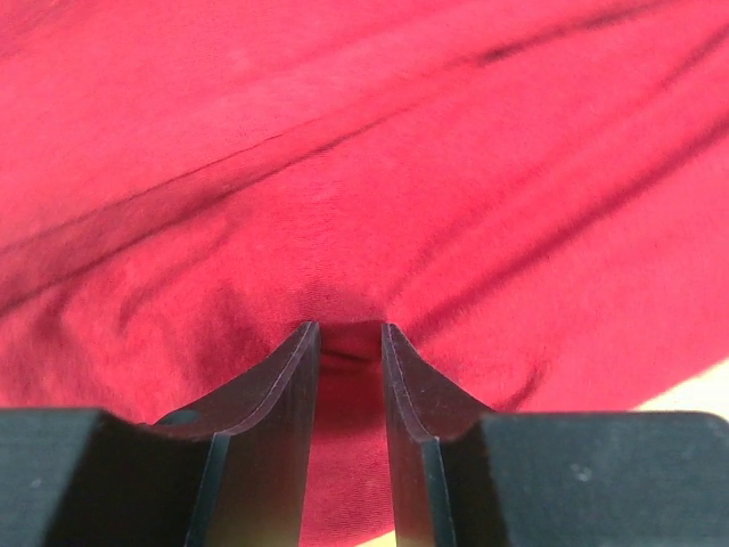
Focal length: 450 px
Prompt: How far off is the spot at (121, 303) from whoever took this picture? Give it in meters. Round it.
Response: 0.15m

Prompt: How far off is the spot at (510, 302) from whoever took this picture? Give it in meters. Round it.
Response: 0.16m

Prompt: How far off is the spot at (612, 79) from whoever took this picture? Give it in meters. Round it.
Response: 0.16m

